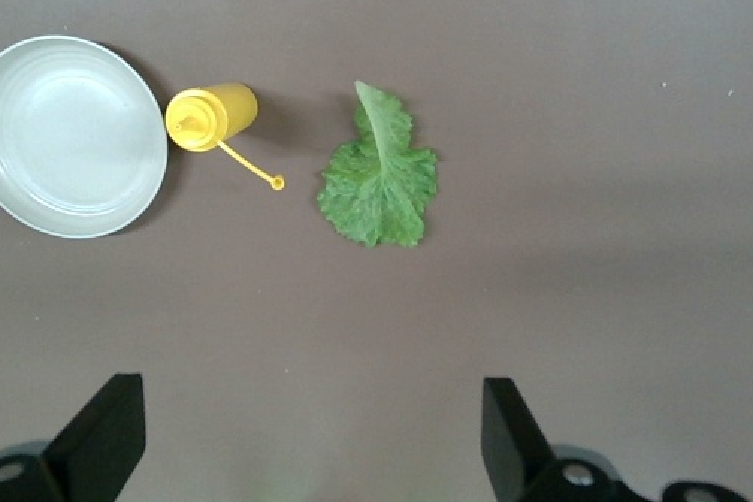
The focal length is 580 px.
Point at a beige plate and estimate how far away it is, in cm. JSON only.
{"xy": [67, 136], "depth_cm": 57.5}
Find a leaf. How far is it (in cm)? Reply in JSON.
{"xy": [380, 174], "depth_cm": 56.1}
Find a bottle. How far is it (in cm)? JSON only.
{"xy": [211, 114], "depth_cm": 42.3}
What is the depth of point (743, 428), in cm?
63.4
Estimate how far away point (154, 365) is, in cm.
63.6
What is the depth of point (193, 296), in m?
0.62
